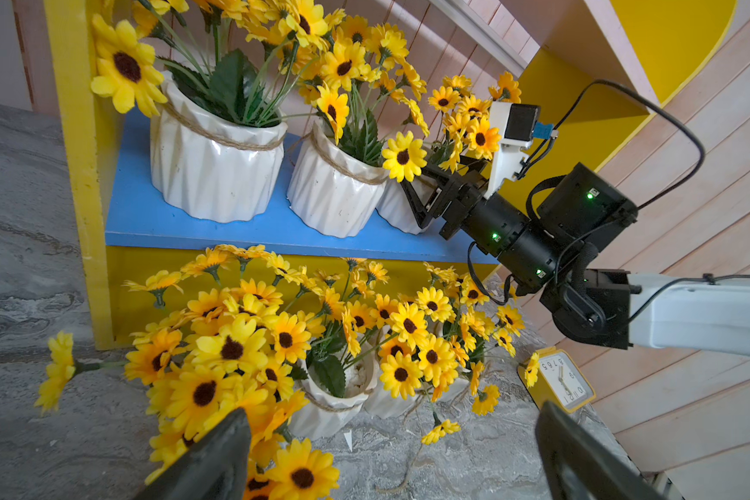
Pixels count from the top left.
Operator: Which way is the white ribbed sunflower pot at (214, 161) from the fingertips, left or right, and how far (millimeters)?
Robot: left: 124 mm
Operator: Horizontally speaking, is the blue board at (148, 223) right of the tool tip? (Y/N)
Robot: N
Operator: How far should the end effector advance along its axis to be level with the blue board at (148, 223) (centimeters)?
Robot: 13.0 cm
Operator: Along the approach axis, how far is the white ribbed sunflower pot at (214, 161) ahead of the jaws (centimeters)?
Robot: 14.5 cm
